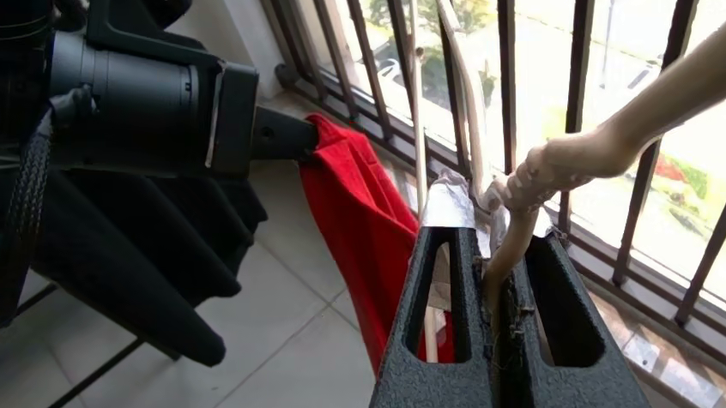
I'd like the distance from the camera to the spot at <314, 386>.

142.9 cm.

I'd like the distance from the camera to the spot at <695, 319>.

89.8 cm.

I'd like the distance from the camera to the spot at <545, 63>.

84.3 cm.

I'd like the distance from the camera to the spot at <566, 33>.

77.1 cm.

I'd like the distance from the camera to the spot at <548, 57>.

82.5 cm.

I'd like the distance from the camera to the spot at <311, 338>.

151.9 cm.

